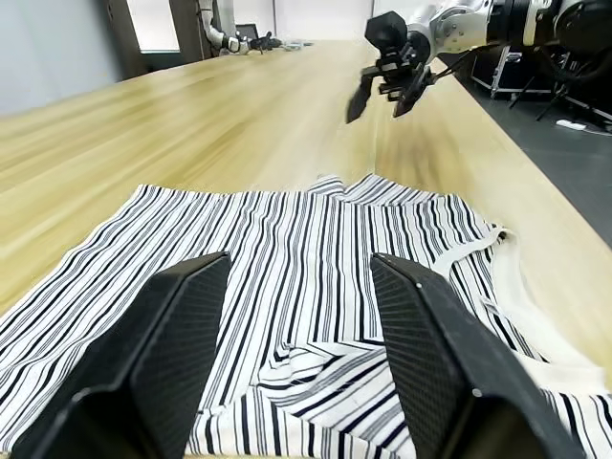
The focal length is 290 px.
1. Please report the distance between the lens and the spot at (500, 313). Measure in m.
0.224
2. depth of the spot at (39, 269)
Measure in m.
0.275
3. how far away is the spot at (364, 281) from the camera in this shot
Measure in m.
0.260
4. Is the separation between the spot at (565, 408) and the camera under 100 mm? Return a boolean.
false
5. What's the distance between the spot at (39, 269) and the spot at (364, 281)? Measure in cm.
30.8
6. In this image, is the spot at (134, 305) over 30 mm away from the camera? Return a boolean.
true
